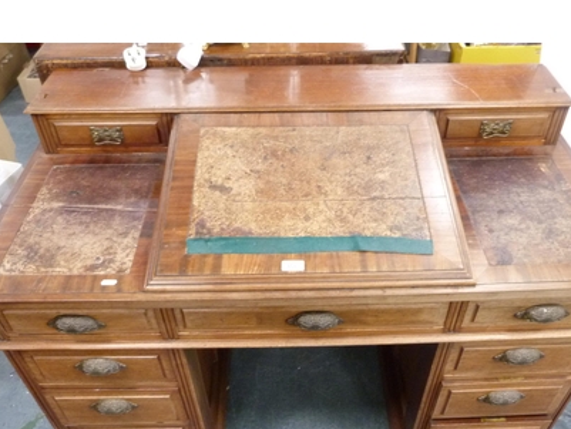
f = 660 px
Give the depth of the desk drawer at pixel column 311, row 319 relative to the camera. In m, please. 1.28 metres.
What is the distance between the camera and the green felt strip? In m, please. 1.23 metres or so.
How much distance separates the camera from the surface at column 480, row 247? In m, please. 1.29 metres.
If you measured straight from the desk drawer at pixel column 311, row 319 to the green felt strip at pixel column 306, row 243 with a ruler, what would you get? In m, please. About 0.15 metres.
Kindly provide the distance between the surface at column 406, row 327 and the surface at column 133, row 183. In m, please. About 0.65 metres.
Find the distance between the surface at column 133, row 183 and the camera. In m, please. It's roughly 1.40 metres from the lens.
